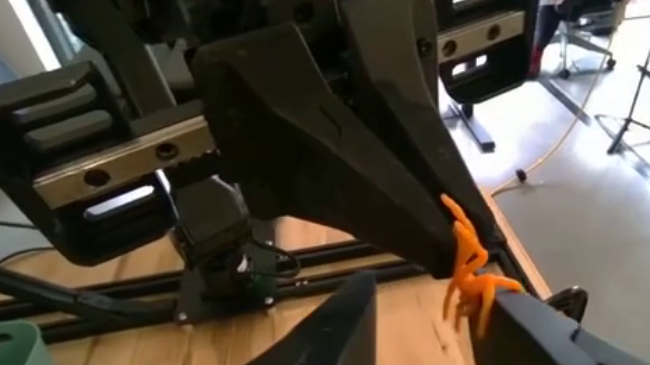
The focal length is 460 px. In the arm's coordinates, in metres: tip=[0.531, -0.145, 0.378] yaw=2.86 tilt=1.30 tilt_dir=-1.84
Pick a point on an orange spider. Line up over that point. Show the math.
Orange spider: pixel (477, 285)
Spot straight below the gripper: (428, 288)
Offset right in the picture ≈ 0.010 m
Offset up in the picture ≈ -0.009 m
Picture right, in the arm's axes = (cos(yaw), sin(yaw)) = (cos(2.86), sin(2.86)) = (-0.961, 0.278)
Picture up, in the arm's axes = (-sin(yaw), cos(yaw)) = (-0.278, -0.961)
Move = offset right × picture right + offset up × picture up = 0.010 × (-0.961, 0.278) + (-0.009) × (-0.278, -0.961) = (-0.007, 0.011) m
Goal = tip + move = (0.531, -0.145) + (-0.007, 0.011) = (0.524, -0.134) m
Distance to move = √((-0.007)² + 0.011²) = 0.013 m
Lined up to begin with (within 0.02 m)? 0.013 < 0.02, so yes
